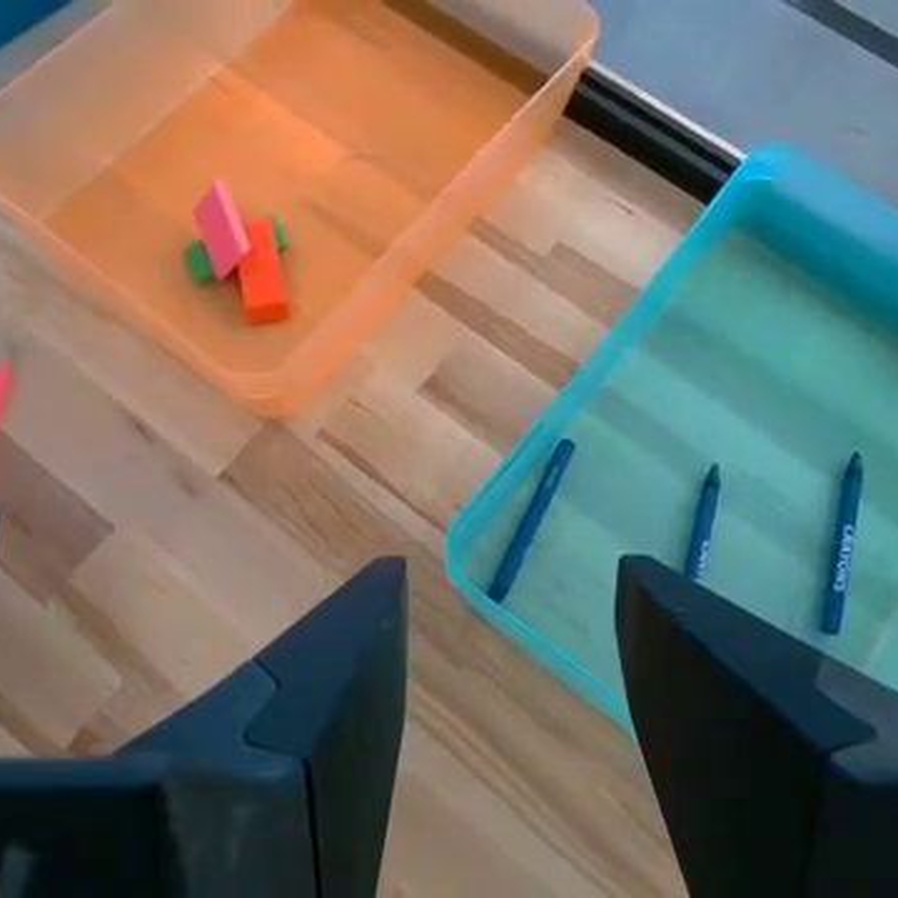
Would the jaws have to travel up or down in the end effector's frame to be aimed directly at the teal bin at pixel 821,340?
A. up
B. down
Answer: B
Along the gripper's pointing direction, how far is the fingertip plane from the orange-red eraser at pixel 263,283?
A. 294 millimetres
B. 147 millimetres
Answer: A
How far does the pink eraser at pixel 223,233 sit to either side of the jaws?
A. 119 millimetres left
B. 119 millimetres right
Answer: A
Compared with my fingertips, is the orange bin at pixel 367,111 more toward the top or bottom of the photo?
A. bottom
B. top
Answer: B
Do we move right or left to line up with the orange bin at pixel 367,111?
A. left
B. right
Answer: A
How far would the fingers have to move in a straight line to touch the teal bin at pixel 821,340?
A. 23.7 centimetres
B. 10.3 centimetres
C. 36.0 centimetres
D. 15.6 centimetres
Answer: C
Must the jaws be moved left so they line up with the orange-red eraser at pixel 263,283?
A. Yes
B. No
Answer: A
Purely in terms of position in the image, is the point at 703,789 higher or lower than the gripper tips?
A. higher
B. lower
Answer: B
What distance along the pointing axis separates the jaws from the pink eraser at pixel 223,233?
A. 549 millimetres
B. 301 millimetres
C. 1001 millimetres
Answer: B
